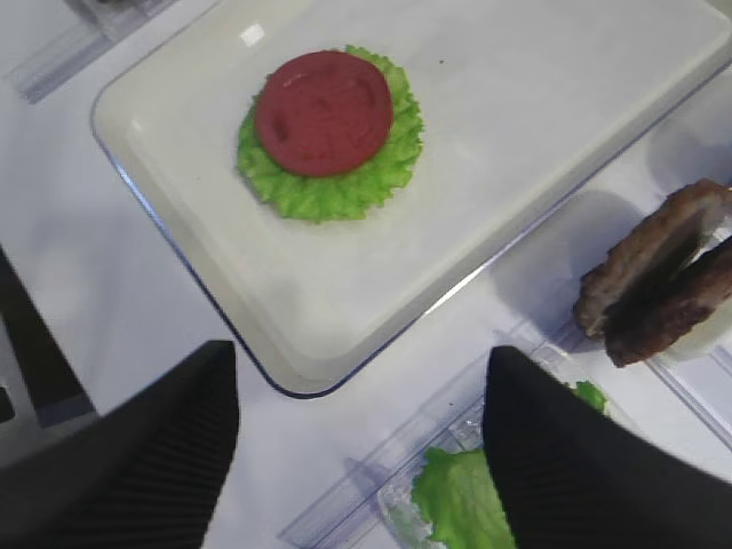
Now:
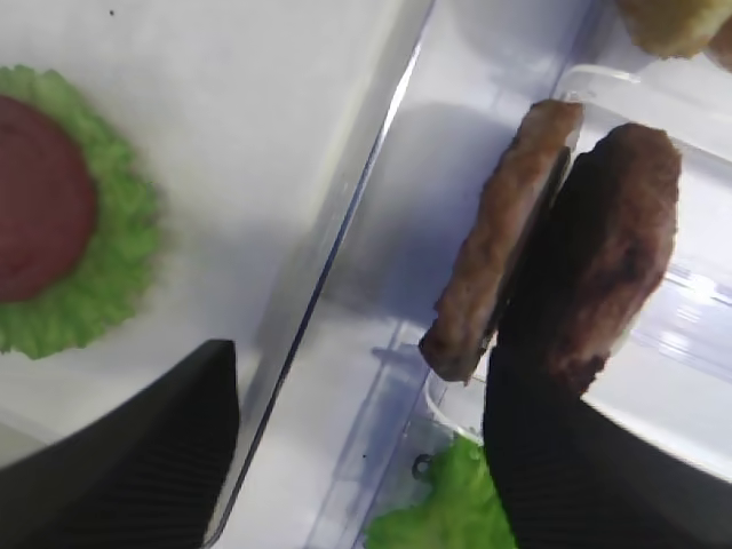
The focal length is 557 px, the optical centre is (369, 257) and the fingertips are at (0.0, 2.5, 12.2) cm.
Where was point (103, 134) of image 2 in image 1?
[410, 111]
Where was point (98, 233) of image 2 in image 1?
[371, 164]
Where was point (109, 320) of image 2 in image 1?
[346, 216]
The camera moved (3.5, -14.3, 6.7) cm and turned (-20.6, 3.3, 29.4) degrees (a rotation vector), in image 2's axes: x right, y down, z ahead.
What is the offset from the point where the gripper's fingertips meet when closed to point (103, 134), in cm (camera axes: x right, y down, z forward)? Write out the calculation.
Same point in image 1: (410, 111)
Lens distortion: small
Without the rotation = (410, 111) rotated by (20.6, -3.3, -29.4) degrees = (235, -121)
Parallax in y = -121 − 134 = -255 px
Pixels from centre = -121 − 257 = -378 px
Depth = (focal length × move down − pixels from centre × move ahead) / parallax = (557 × (-14.3) − (-378) × 6.7) / (-255) = (-7965.1 − (-2532.6)) / (-255) = -5432.5 / (-255) = 21.3 cm
Right of the camera = (x − centre x) × depth / focal length = (103 − 369) × 21.3 / 557 = -10.2 cm
Down from the camera = (y − centre y) × depth / focal length = (134 − 257) × 21.3 / 557 = -4.7 cm
From the fingertips = (right, down, depth) − fingertips = (-10.2, -4.7, 21.3) − (0.0, 2.5, 12.2) = (-10.2, -7.2, 9.1) cm
Would closing now pinch that exact spot? no
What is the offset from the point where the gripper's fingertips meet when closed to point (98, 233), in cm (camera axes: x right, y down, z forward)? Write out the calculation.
Same point in image 1: (371, 164)
Lens distortion: small
Without the rotation = (371, 164) rotated by (20.6, -3.3, -29.4) degrees = (230, -34)
Parallax in y = -34 − 233 = -267 px
Pixels from centre = -34 − 257 = -291 px
Depth = (focal length × move down − pixels from centre × move ahead) / parallax = (557 × (-14.3) − (-291) × 6.7) / (-267) = (-7965.1 − (-1949.7)) / (-267) = -6015.4 / (-267) = 22.5 cm
Right of the camera ≈ -10.8 cm
Down from the camera ≈ -0.9 cm
From the fingertips = (right, down, depth) − fingertips = (-10.8, -0.9, 22.5) − (0.0, 2.5, 12.2) = (-10.8, -3.4, 10.3) cm
Would closing now pinch that exact spot? no
